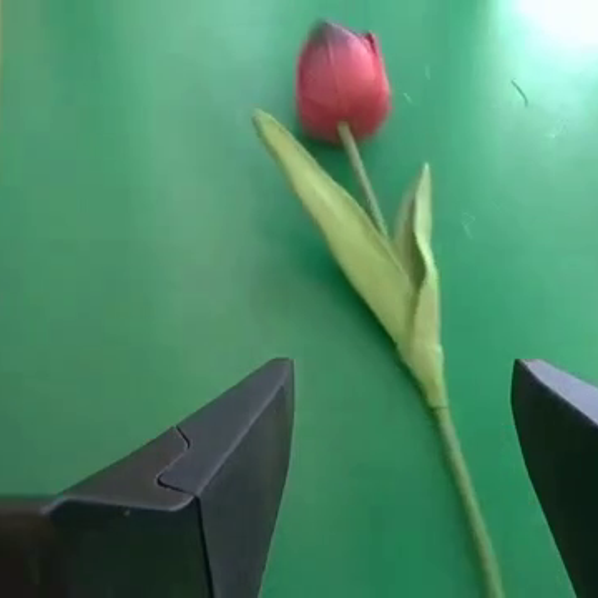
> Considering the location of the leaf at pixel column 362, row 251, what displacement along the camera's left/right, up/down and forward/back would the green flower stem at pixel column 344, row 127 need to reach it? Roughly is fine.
1 cm to the right, 5 cm down, 2 cm back
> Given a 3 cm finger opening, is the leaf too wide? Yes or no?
no
